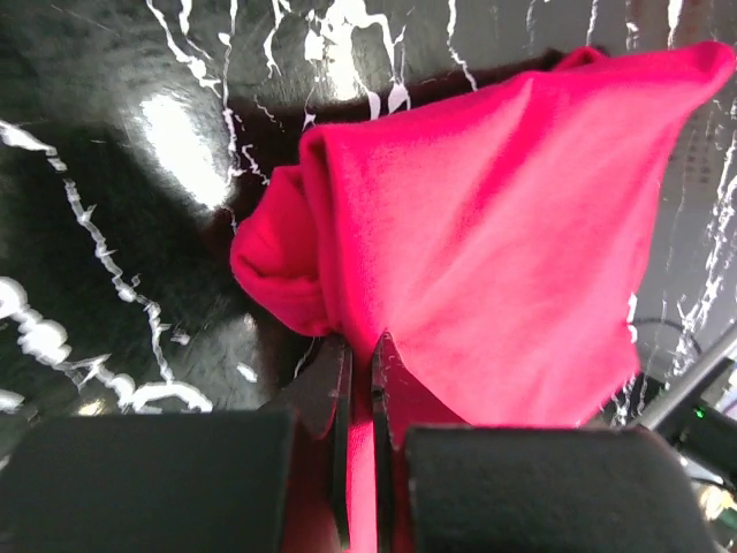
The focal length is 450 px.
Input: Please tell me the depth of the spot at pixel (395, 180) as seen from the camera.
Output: Around 4.8 inches.
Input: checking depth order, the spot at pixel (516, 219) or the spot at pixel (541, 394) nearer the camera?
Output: The spot at pixel (516, 219).
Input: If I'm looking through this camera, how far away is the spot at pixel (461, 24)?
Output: Around 6.1 inches.
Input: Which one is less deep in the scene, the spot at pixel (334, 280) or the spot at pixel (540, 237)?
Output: The spot at pixel (334, 280).
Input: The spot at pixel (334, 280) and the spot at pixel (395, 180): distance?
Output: Around 1.3 inches.
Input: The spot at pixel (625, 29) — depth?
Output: Around 8.1 inches.
